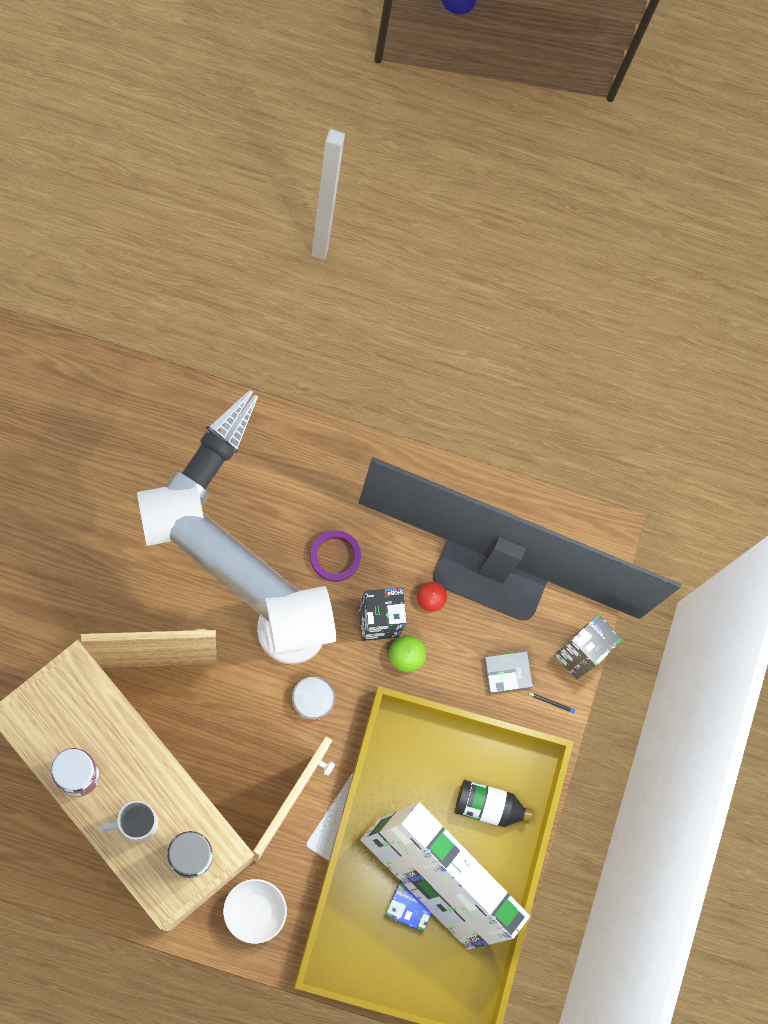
- For this image, determine the depth of the jar @ (190,854).
Options: 0.8 meters | 3.5 meters | 7.3 meters | 1.7 meters
- 3.5 meters
- Estimate how far from the lens the box @ (382,614) is.
Options: 2.4 meters | 3.9 meters
- 3.9 meters
- Determine the distance from the jar @ (190,854) to the box @ (382,614).
Options: 0.7 meters | 5.9 meters | 1.4 meters | 2.8 meters
- 0.7 meters
